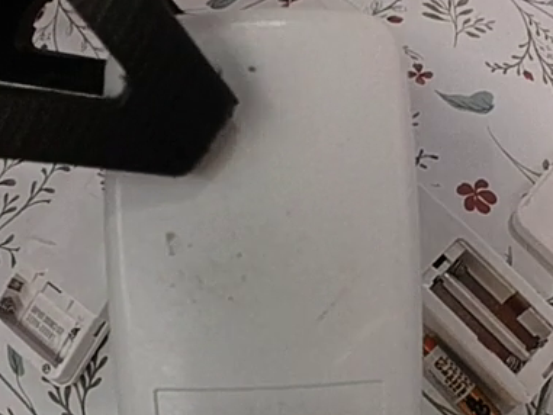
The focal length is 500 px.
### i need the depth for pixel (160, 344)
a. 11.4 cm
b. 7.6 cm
b.

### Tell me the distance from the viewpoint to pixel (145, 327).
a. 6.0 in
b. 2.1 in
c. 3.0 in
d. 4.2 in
c.

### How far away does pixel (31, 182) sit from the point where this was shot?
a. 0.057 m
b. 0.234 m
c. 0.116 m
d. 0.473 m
b.

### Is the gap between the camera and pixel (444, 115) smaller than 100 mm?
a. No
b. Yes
a.

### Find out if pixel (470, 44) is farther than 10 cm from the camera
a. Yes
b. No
a.

